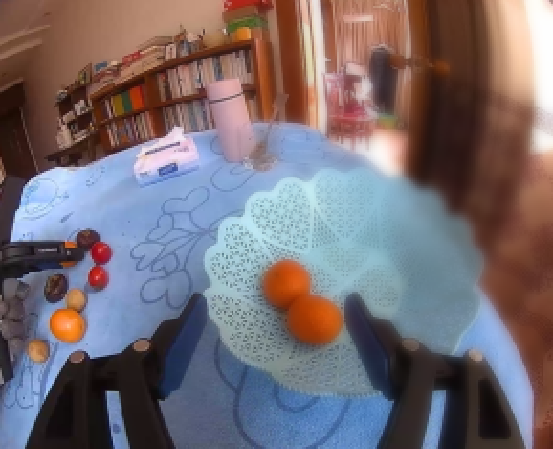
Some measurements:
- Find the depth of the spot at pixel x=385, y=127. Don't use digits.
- three hundred fifty-seven centimetres
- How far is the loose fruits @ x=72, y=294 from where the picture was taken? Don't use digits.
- eighteen centimetres
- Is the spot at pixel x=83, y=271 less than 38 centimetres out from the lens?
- yes
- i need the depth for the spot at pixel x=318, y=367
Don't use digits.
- thirteen centimetres
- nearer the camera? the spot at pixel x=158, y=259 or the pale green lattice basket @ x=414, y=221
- the pale green lattice basket @ x=414, y=221
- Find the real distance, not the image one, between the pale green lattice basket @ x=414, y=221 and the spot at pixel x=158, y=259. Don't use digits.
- twenty-seven centimetres
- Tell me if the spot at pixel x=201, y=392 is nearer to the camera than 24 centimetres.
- yes
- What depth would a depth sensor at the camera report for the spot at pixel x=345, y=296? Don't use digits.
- nineteen centimetres
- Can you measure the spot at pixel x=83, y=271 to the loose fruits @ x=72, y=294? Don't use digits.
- six centimetres
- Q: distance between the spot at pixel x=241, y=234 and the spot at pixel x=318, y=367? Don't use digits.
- thirteen centimetres
